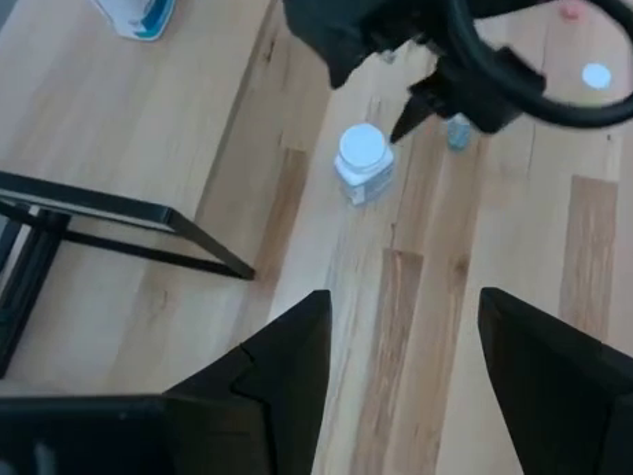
> What depth does the camera see the white bottle at (364, 161) at? (Unit: millimeters) Format: JSON
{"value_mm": 371}
> How wide is the white bottle at (364, 161), for grasping purposes? (Unit: millimeters) Format: JSON
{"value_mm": 49}
